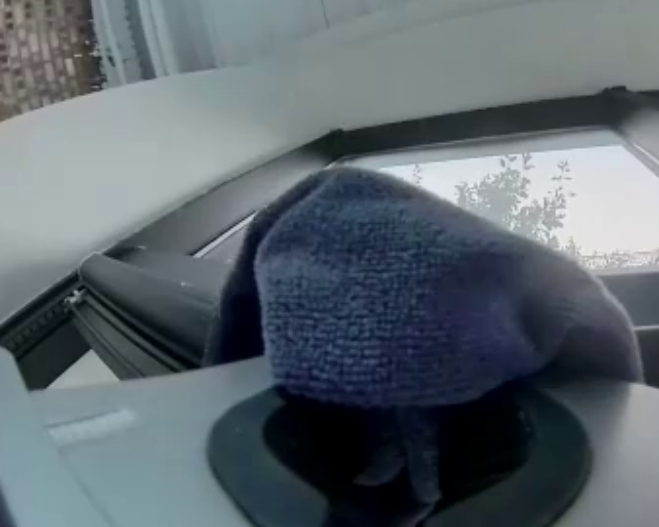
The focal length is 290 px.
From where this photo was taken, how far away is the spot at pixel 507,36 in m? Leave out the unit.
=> 0.562
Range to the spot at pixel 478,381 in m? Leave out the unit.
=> 0.051
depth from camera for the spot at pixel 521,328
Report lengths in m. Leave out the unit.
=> 0.053
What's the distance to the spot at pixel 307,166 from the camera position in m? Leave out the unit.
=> 0.901
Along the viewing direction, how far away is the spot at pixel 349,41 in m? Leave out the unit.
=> 0.838
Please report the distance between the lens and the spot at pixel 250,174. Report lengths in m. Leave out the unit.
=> 0.741
